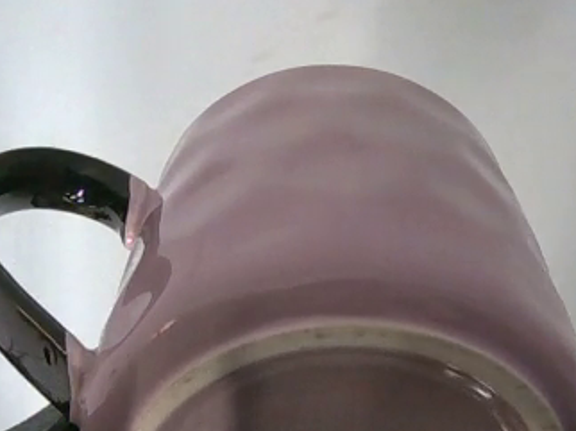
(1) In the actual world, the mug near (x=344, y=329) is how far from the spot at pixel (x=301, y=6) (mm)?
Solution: 311
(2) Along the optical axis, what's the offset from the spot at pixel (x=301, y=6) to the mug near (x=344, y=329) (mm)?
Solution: -286
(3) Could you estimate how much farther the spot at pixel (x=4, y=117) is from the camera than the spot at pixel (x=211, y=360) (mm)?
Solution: 455
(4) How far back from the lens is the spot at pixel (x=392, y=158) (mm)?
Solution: 114
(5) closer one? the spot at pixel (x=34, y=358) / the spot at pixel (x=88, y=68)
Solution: spot at pixel (x=34, y=358)
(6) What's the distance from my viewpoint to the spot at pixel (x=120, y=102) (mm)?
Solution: 466
